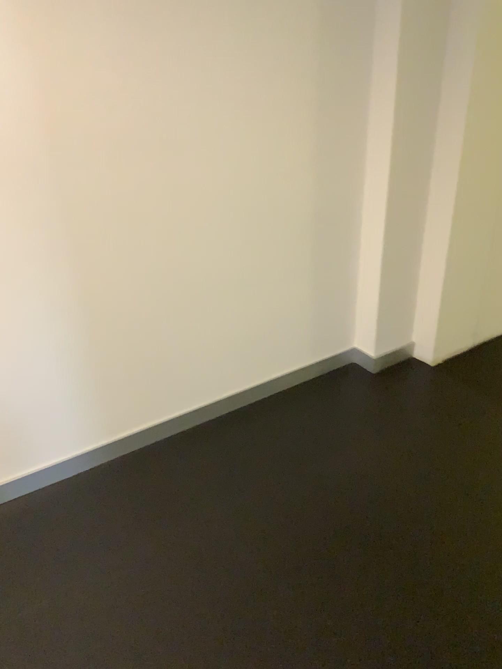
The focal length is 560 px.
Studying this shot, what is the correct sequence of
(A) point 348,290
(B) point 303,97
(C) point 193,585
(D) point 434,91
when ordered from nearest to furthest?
1. (C) point 193,585
2. (B) point 303,97
3. (D) point 434,91
4. (A) point 348,290

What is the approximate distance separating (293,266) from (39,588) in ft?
4.71

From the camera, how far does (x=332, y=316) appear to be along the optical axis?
253 cm

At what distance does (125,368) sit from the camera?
6.65ft

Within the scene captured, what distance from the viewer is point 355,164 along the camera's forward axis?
2.22m

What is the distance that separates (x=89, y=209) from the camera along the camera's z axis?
1.73 m

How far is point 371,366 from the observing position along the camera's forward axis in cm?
260

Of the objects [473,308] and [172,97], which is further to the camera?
[473,308]

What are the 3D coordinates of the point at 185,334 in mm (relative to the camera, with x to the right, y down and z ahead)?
(-251, 7, 2117)

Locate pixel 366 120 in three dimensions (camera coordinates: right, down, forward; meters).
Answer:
(0.44, -0.81, 2.14)

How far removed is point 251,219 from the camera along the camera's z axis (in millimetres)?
2074

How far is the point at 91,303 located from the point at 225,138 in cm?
71

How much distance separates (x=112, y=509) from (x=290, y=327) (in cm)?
102

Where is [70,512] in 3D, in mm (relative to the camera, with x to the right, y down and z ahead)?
(-616, 611, 1902)

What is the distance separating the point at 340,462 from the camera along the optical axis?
2.08 m

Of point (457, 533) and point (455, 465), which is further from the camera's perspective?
point (455, 465)

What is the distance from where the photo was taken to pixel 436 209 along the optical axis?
7.72ft

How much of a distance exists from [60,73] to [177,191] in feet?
1.62

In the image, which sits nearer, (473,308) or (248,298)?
(248,298)

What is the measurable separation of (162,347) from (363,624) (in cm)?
112

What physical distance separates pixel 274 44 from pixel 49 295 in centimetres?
110

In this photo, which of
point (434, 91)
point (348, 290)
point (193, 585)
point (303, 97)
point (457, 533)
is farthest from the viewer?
point (348, 290)

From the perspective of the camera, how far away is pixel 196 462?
2105mm
